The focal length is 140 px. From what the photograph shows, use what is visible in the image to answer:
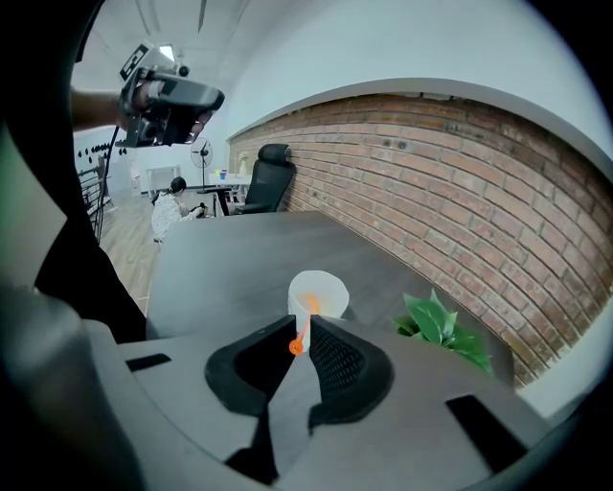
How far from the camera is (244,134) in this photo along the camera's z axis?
6.429 ft

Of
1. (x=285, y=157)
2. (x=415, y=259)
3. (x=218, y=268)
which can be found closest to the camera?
(x=218, y=268)

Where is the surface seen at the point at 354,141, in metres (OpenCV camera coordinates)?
(0.241, -0.528, 0.615)

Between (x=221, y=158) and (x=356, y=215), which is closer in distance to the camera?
(x=356, y=215)

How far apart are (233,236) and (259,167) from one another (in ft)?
3.43

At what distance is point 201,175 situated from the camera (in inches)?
119.14

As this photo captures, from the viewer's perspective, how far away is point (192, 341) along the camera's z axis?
0.583 ft

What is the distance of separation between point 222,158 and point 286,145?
10.868 ft

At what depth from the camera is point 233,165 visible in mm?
2756

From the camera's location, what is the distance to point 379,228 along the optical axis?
2.027 feet

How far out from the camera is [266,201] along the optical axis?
115.5cm

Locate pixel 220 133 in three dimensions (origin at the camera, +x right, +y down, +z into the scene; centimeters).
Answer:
(-214.7, -283.1, 277.7)

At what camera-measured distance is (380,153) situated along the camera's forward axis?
534 mm

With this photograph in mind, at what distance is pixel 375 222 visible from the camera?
628mm

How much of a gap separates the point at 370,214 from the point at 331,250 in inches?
11.57

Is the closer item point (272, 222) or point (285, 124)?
point (272, 222)

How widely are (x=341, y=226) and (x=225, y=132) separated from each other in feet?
13.48

